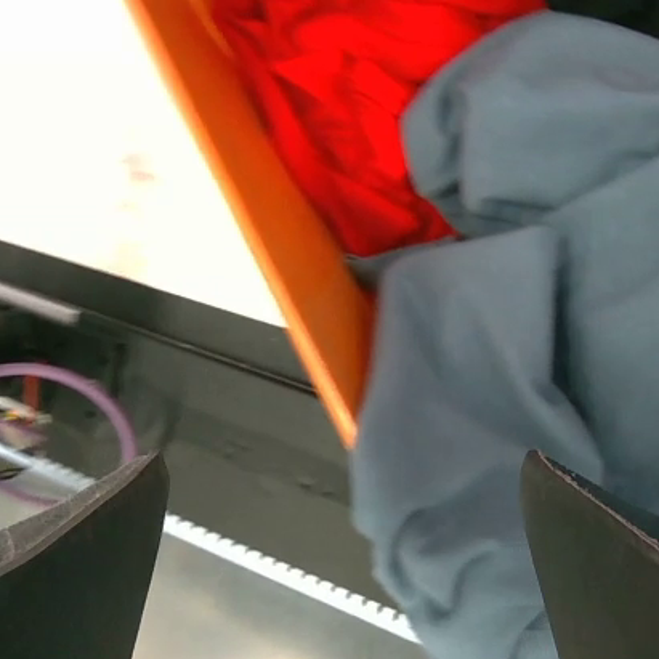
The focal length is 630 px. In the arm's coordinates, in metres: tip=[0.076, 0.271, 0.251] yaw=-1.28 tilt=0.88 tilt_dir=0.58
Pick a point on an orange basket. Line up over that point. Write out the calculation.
Orange basket: at (329, 313)
Going straight down, the gripper lands at: (423, 434)
Error right in the picture ≈ -0.044 m
Error up in the picture ≈ 0.048 m
Picture right, in the arm's axes = (cos(yaw), sin(yaw)) = (cos(-1.28), sin(-1.28)) = (0.287, -0.958)
Picture up, in the arm's axes = (-sin(yaw), cos(yaw)) = (0.958, 0.287)
Move = error right × picture right + error up × picture up = -0.044 × (0.287, -0.958) + 0.048 × (0.958, 0.287) = (0.033, 0.056) m
Target = tip + move = (0.076, 0.271) + (0.033, 0.056) = (0.109, 0.327) m
Length of the move = √(0.033² + 0.056²) = 0.065 m
Lined up to begin with (within 0.02 m)? 0.065 ≥ 0.02, so no
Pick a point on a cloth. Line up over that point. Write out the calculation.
Cloth: at (646, 313)
Going straight down, the gripper lands at: (423, 434)
Error right in the picture ≈ 0.079 m
Error up in the picture ≈ 0.044 m
Picture right, in the arm's axes = (cos(yaw), sin(yaw)) = (cos(-1.28), sin(-1.28)) = (0.287, -0.958)
Picture up, in the arm's axes = (-sin(yaw), cos(yaw)) = (0.958, 0.287)
Move = error right × picture right + error up × picture up = 0.079 × (0.287, -0.958) + 0.044 × (0.958, 0.287) = (0.065, -0.063) m
Target = tip + move = (0.076, 0.271) + (0.065, -0.063) = (0.141, 0.208) m
Length of the move = √(0.065² + (-0.063)²) = 0.091 m
Lined up to begin with (within 0.02 m)? 0.091 ≥ 0.02, so no
